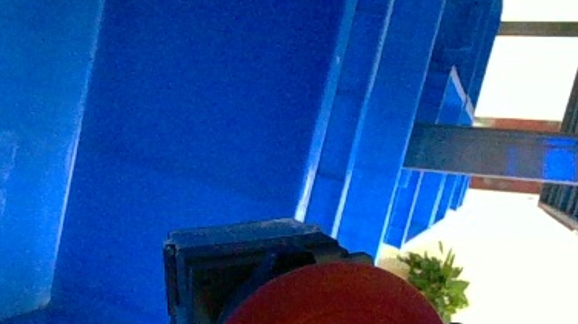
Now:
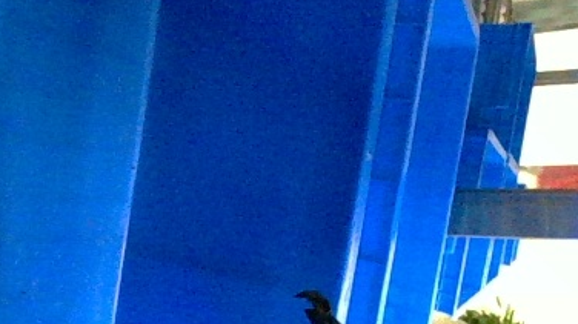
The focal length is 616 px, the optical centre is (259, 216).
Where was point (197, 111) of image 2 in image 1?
[161, 0]
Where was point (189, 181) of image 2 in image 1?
[149, 75]
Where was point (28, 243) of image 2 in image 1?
out of view
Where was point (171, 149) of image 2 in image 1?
[131, 40]
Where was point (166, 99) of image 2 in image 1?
out of view
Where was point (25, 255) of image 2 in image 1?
out of view
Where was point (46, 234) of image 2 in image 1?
out of view
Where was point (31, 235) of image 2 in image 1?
out of view
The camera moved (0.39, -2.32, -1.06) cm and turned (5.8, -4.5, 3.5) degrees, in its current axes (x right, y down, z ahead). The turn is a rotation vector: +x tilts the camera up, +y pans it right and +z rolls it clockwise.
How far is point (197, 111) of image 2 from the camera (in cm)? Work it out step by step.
Match in image 1: (161, 0)
Lens distortion: small
Corrected for the turn = (161, 0) rotated by (-5.8, 4.5, -3.5) degrees = (202, 74)
Parallax in y = 74 − 111 = -37 px
Pixels from centre = 74 − 216 = -142 px
Depth = (focal length × move down − pixels from centre × move ahead) / parallax = (616 × (-2.32) − (-142) × (-1.06)) / (-37) = (-1429.12 − 150.52) / (-37) = -1579.64 / (-37) = 42.7 cm
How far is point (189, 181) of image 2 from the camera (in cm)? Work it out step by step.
Match in image 1: (149, 75)
Lens distortion: small
Corrected for the turn = (149, 75) rotated by (-5.8, 4.5, -3.5) degrees = (194, 146)
Parallax in y = 146 − 181 = -35 px
Pixels from centre = 146 − 216 = -70 px
Depth = (focal length × move down − pixels from centre × move ahead) / parallax = (616 × (-2.32) − (-70) × (-1.06)) / (-35) = (-1429.12 − 74.2) / (-35) = -1503.32 / (-35) = 43.0 cm
